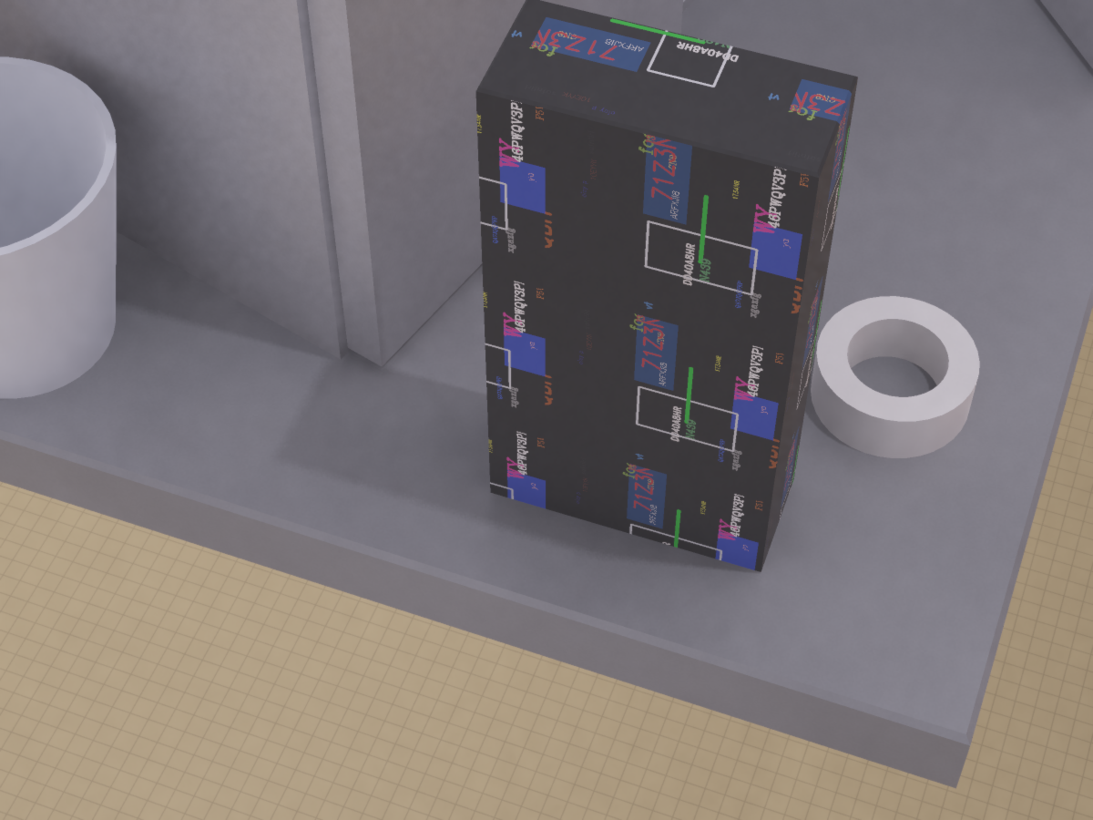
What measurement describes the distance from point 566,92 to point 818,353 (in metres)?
0.178

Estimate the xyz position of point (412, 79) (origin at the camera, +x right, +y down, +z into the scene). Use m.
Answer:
(-0.039, -0.096, 0.604)

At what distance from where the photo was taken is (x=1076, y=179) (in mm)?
732

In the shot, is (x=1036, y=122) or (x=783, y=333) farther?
(x=1036, y=122)

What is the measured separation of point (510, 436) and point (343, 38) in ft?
0.426

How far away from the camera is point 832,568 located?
2.072 ft

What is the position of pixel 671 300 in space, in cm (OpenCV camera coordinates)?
(3.3, -2.9, 54.8)

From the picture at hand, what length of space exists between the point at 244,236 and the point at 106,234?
0.153ft

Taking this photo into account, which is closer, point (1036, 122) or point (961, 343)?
point (961, 343)

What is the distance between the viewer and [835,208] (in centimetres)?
55.0

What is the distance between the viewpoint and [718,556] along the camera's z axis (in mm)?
631

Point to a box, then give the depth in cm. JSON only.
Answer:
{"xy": [653, 273], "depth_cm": 54.3}

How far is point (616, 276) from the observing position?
1.800 ft

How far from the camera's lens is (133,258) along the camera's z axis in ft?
2.326

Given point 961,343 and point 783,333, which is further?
point 961,343

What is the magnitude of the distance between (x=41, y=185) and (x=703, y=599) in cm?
25.6

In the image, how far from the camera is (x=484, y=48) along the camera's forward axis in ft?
2.076

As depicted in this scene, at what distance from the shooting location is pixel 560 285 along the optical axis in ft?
1.835
